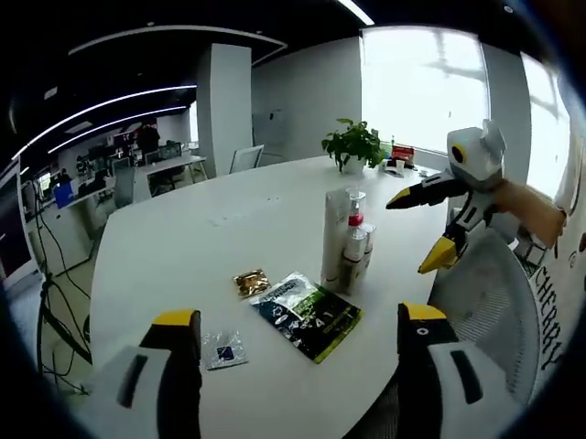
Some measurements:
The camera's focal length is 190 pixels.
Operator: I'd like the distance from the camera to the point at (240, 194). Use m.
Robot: about 0.807 metres
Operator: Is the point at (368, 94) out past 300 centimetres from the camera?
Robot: no
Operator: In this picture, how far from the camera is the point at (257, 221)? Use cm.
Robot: about 57.7 centimetres
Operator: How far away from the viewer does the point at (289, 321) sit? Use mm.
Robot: about 270 millimetres
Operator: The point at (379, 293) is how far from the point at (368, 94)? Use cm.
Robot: about 265.7 centimetres
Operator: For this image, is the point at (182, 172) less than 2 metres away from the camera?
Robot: no
